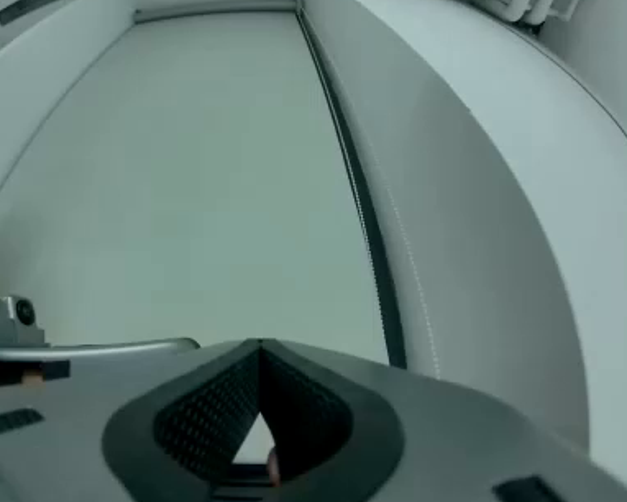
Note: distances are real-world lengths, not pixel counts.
Operator: I'm wondering how far the spot at (186, 245) is from the spot at (315, 330).
Robot: 20.9 cm.
Operator: Tell me how far into the scene the spot at (151, 332) sits, measured from the camera.
Robot: 26.3 cm.
Operator: Give the depth of the spot at (463, 158) relative to the camera.
Robot: 20.8 cm.
Operator: From this vantage point, how far off is the spot at (315, 330)?
Robot: 31.4 cm.
Operator: Is the spot at (443, 81) nearer the camera than the spot at (186, 245) is? Return a boolean.
Robot: True
